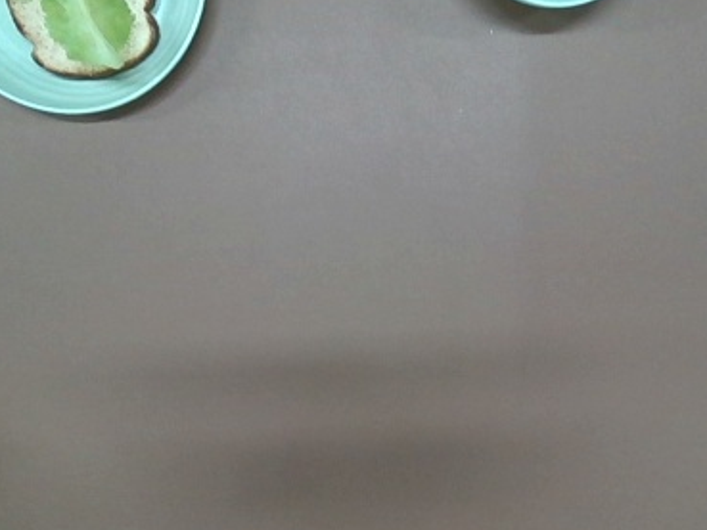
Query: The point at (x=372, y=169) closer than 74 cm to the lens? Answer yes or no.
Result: yes
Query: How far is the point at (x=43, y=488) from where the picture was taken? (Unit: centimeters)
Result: 59.8 cm
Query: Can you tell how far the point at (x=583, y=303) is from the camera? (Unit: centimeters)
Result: 57.0 cm
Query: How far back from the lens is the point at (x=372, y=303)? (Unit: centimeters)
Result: 57.4 cm
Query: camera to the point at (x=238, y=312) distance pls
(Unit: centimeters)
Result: 57.8 cm
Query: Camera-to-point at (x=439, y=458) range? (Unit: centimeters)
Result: 58.4 cm
